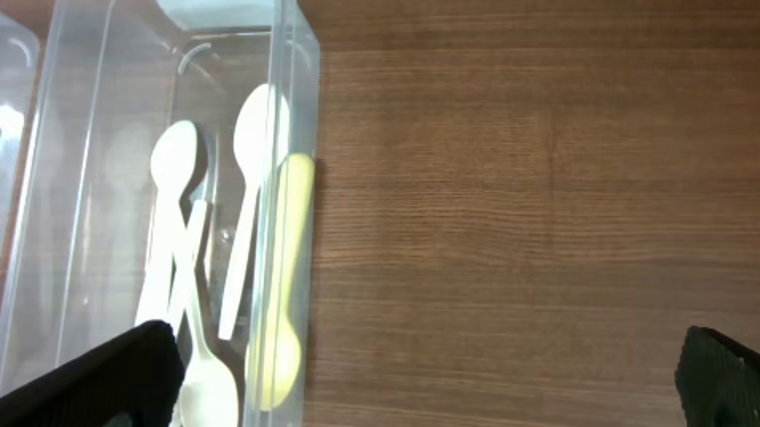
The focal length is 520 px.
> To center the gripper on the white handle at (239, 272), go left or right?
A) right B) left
B
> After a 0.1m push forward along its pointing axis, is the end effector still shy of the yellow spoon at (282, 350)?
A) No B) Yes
B
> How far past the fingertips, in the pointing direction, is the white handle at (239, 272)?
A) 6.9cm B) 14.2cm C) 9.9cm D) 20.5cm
D
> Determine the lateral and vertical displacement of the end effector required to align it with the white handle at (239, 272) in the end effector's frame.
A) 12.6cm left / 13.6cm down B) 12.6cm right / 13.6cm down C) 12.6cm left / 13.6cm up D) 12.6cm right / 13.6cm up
A
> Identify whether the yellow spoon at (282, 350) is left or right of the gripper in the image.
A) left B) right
A
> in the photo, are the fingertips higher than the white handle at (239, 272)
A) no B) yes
A
